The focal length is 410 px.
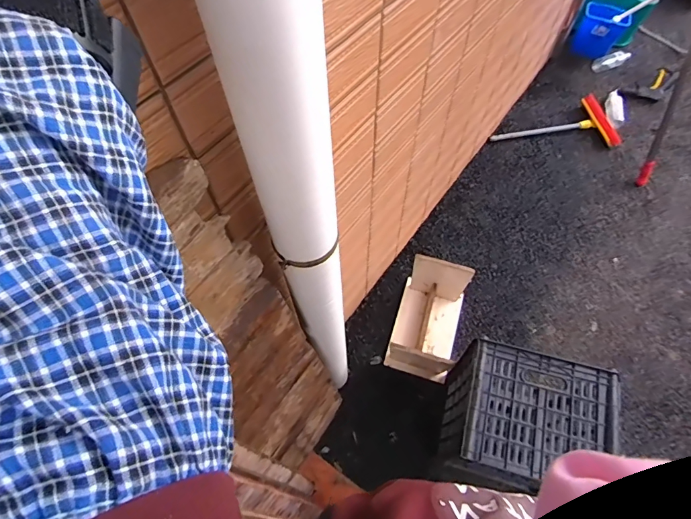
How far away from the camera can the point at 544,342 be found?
1.456 metres

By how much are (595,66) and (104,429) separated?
2614 mm

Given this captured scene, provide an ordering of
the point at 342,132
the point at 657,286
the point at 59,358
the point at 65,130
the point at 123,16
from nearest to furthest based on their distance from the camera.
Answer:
the point at 59,358, the point at 65,130, the point at 123,16, the point at 342,132, the point at 657,286

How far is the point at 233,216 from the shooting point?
0.626 m

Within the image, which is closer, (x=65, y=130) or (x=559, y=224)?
(x=65, y=130)

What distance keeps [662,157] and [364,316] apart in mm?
1505

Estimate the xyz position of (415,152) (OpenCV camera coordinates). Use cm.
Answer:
(20.0, -30.5, 117.5)

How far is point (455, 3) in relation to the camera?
33.68 inches

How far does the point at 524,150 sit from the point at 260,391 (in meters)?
1.613

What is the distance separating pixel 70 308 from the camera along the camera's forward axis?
6.01 inches

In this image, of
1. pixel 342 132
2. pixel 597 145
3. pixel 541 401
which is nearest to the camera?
pixel 342 132

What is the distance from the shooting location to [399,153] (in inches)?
41.83

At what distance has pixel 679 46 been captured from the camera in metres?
2.147

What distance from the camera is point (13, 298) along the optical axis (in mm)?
146

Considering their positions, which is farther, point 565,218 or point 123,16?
point 565,218

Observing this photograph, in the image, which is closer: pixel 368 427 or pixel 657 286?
pixel 368 427

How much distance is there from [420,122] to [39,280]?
3.345ft

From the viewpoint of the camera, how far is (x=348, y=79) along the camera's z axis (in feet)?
2.252

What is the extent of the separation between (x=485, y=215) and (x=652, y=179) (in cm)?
73.9

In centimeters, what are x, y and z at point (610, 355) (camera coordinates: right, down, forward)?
(92.3, 33.5, 142.6)

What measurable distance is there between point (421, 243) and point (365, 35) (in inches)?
42.70

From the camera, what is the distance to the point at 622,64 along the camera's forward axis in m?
2.102

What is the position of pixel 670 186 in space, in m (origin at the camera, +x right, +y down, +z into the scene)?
(1.376, -0.309, 1.736)
